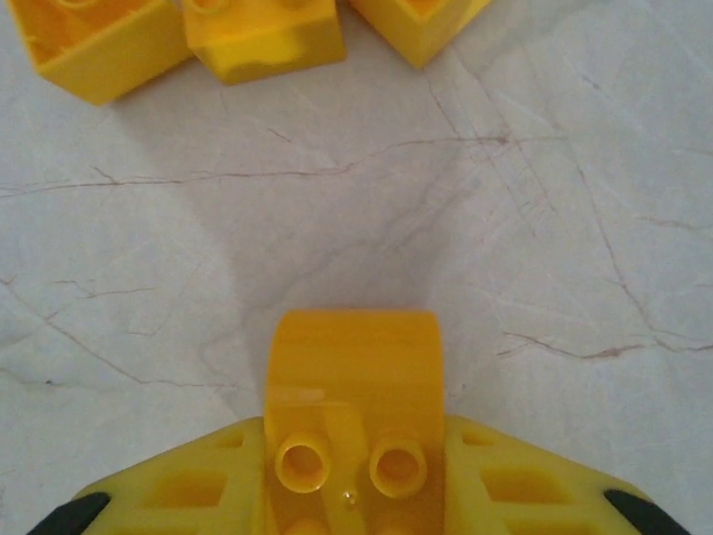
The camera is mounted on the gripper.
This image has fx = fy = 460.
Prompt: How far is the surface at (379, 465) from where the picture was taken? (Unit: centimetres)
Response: 7.5 cm or so.

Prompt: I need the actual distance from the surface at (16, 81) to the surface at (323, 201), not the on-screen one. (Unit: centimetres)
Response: Around 8.9 cm, point to point.

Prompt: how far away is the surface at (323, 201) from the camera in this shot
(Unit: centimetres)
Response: 11.0 cm or so.

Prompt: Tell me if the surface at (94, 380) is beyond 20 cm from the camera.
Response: No.

